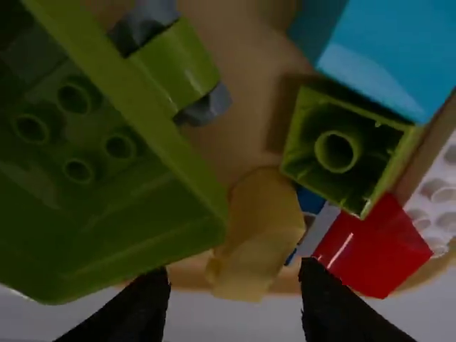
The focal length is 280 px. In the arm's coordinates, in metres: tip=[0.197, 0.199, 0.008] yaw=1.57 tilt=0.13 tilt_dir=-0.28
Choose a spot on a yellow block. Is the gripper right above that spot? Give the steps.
Yellow block: pixel (258, 232)
Spot straight below the gripper: (235, 266)
Gap right in the picture ~ 0.007 m
Gap up in the picture ~ 0.016 m
Picture right, in the arm's axes = (cos(yaw), sin(yaw)) = (cos(1.57), sin(1.57)) = (0.001, 1.000)
Picture up, in the arm's axes = (-sin(yaw), cos(yaw)) = (-1.000, 0.001)
Move = gap right * picture right + gap up * picture up = 0.007 * (0.001, 1.000) + 0.016 * (-1.000, 0.001) = (-0.016, 0.007) m
Goal = tip + move = (0.197, 0.199) + (-0.016, 0.007) = (0.181, 0.206) m
Length of the move = sqrt((-0.016)**2 + 0.007**2) = 0.017 m
Lined up (within 0.02 m)? 0.017 < 0.02, so yes
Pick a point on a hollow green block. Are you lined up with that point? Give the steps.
Hollow green block: pixel (342, 152)
Spot straight below the gripper: (235, 266)
Gap right in the picture ~ 0.033 m
Gap up in the picture ~ 0.038 m
Picture right, in the arm's axes = (cos(yaw), sin(yaw)) = (cos(1.57), sin(1.57)) = (0.001, 1.000)
Picture up, in the arm's axes = (-sin(yaw), cos(yaw)) = (-1.000, 0.001)
Move = gap right * picture right + gap up * picture up = 0.033 * (0.001, 1.000) + 0.038 * (-1.000, 0.001) = (-0.038, 0.033) m
Goal = tip + move = (0.197, 0.199) + (-0.038, 0.033) = (0.159, 0.232) m
Length of the move = sqrt((-0.038)**2 + 0.033**2) = 0.050 m
Lined up (within 0.02 m)? 0.050 >= 0.02, so no
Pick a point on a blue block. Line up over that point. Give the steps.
Blue block: pixel (388, 61)
Spot straight below the gripper: (235, 266)
Gap right in the picture ~ 0.033 m
Gap up in the picture ~ 0.068 m
Picture right, in the arm's axes = (cos(yaw), sin(yaw)) = (cos(1.57), sin(1.57)) = (0.001, 1.000)
Picture up, in the arm's axes = (-sin(yaw), cos(yaw)) = (-1.000, 0.001)
Move = gap right * picture right + gap up * picture up = 0.033 * (0.001, 1.000) + 0.068 * (-1.000, 0.001) = (-0.068, 0.033) m
Goal = tip + move = (0.197, 0.199) + (-0.068, 0.033) = (0.129, 0.232) m
Length of the move = sqrt((-0.068)**2 + 0.033**2) = 0.076 m
Lined up before moving (within 0.02 m)? 0.076 >= 0.02, so no
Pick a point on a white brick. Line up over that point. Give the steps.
White brick: pixel (440, 189)
Spot straight below the gripper: (235, 266)
Gap right in the picture ~ 0.079 m
Gap up in the picture ~ 0.016 m
Picture right, in the arm's axes = (cos(yaw), sin(yaw)) = (cos(1.57), sin(1.57)) = (0.001, 1.000)
Picture up, in the arm's axes = (-sin(yaw), cos(yaw)) = (-1.000, 0.001)
Move = gap right * picture right + gap up * picture up = 0.079 * (0.001, 1.000) + 0.016 * (-1.000, 0.001) = (-0.016, 0.079) m
Goal = tip + move = (0.197, 0.199) + (-0.016, 0.079) = (0.181, 0.278) m
Length of the move = sqrt((-0.016)**2 + 0.079**2) = 0.081 m
Lined up before moving (within 0.02 m)? 0.081 >= 0.02, so no
